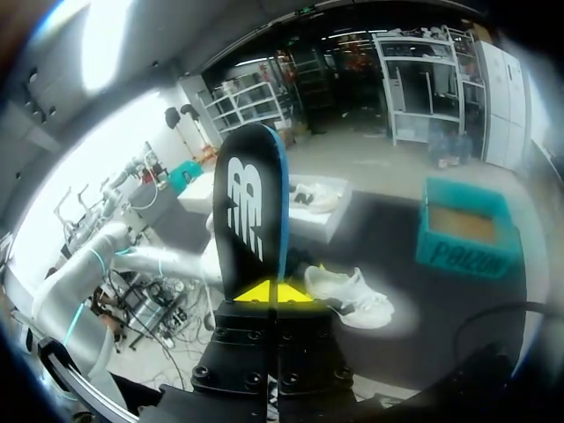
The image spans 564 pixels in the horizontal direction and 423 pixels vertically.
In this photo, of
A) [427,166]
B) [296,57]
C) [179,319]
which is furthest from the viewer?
[296,57]

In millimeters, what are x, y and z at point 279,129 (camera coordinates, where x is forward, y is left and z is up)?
(3325, -70, 1581)

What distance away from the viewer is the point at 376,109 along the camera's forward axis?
10.436ft

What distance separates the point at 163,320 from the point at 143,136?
12.444ft

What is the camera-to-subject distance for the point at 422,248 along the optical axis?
429mm

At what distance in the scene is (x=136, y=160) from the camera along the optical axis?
45.12 inches

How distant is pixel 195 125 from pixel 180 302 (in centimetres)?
418.9

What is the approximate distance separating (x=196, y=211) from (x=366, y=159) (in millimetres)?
2293

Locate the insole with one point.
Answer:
(248, 212)

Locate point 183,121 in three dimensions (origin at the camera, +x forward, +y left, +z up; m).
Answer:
(3.850, 2.315, 2.290)

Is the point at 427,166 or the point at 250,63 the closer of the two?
the point at 427,166

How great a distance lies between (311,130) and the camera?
362.3 centimetres

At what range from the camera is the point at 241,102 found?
3.748 metres

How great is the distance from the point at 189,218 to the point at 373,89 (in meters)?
4.065

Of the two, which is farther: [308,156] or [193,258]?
[308,156]

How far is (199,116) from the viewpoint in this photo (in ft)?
13.188

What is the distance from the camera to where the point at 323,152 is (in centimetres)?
293.4

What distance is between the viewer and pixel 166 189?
199.8 cm
